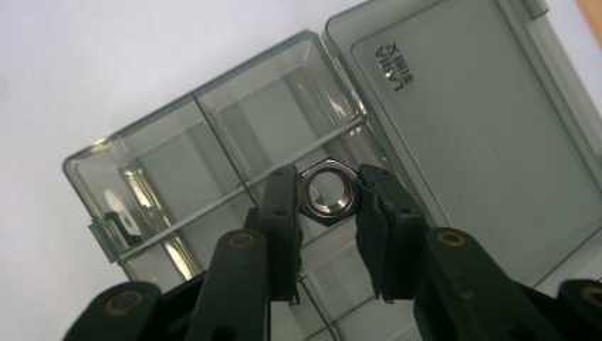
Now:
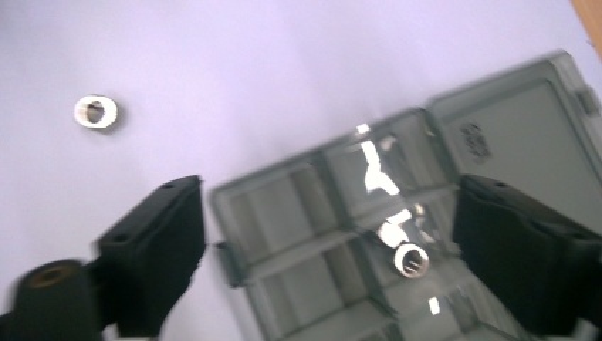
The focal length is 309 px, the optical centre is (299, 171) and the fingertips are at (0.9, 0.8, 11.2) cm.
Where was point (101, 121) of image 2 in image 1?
out of view
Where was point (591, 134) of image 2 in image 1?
[538, 44]
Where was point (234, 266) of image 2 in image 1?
[107, 240]
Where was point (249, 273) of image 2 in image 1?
[125, 247]
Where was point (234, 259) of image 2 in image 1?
[106, 232]
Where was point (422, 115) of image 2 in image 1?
[317, 41]
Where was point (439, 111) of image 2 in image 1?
[339, 34]
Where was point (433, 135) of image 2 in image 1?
[336, 63]
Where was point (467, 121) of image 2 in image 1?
[382, 41]
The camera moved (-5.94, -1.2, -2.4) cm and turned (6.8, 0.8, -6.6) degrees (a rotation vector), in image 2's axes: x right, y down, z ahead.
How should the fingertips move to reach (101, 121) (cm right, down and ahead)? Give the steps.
In image 1: out of view, so can't triangulate
Estimated depth ≈ 18.5 cm
Right of the camera = (x - centre x) · depth / focal length = (101 - 299) · 18.5 / 309 = -11.9 cm
Down from the camera = (y - centre y) · depth / focal length = (121 - 171) · 18.5 / 309 = -3.0 cm
Offset = (right, down, depth) - fingertips = (-11.9, -3.0, 18.5) - (0.9, 0.8, 11.2) = (-12.8, -3.8, 7.3) cm
Is that point where the fingertips would close? no
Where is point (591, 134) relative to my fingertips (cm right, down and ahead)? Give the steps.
In image 1: (538, 44)
Lens distortion: small
Corrected for the turn = (538, 44) rotated by (-6.8, -0.8, 6.6) degrees = (533, 112)
Disparity in x = 533 - 591 = -58 px
Pixels from centre = 533 - 299 = 234 px
Depth = (focal length · move right - pixels from centre · move ahead) / disparity = (309 · (-5.94) - 234 · (-2.4)) / (-58) = (-1835.46 - (-561.6)) / (-58) = -1273.86 / (-58) = 22.0 cm
Right of the camera ≈ 21.0 cm
Down from the camera ≈ -2.7 cm
Offset = (right, down, depth) - fingertips = (21.0, -2.7, 22.0) - (0.9, 0.8, 11.2) = (20.1, -3.5, 10.8) cm
Is that point where the fingertips would close? no
